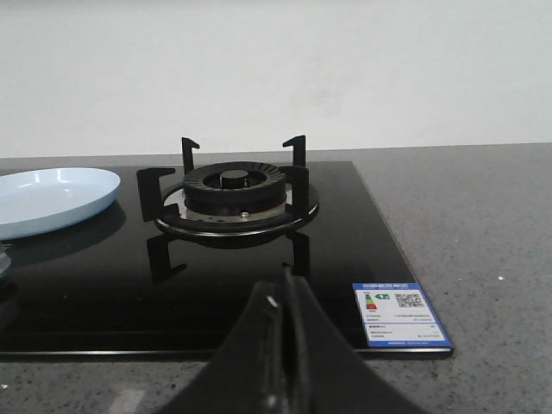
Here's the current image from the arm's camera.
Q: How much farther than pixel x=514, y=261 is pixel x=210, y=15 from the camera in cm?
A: roughly 31.4 centimeters
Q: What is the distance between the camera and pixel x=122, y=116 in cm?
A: roughly 71.5 centimeters
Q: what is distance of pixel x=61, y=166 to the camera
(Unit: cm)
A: roughly 67.5 centimeters
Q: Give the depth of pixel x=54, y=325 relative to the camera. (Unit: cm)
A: roughly 27.2 centimeters
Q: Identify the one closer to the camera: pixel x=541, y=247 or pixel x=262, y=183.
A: pixel x=541, y=247
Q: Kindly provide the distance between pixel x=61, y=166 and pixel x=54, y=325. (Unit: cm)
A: roughly 46.7 centimeters
